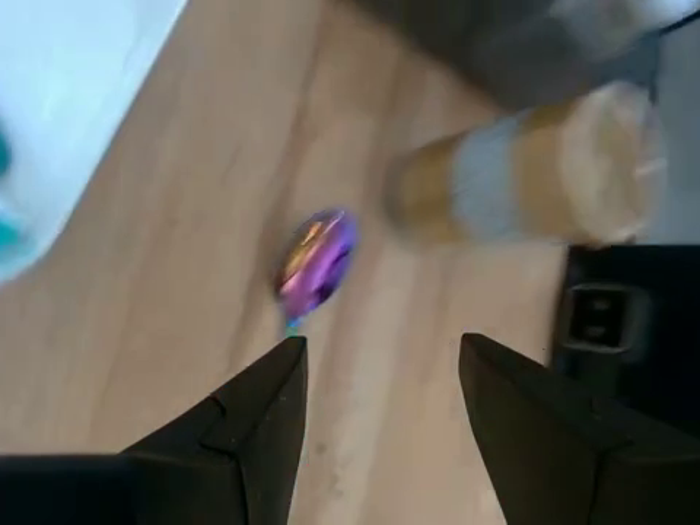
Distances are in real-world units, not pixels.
Q: Based on this photo, what's the distance between the spot at pixel 527,228 and the spot at pixel 369,460?
A: ~14.4 centimetres
Q: Depth comparison between the spot at pixel 369,460 and the spot at pixel 34,236: which is farther?
A: the spot at pixel 369,460
Q: Estimate depth: the spot at pixel 527,228.
A: ~19.1 centimetres
Q: Does the spot at pixel 420,261 lie farther from the camera than the spot at pixel 6,384?
A: yes
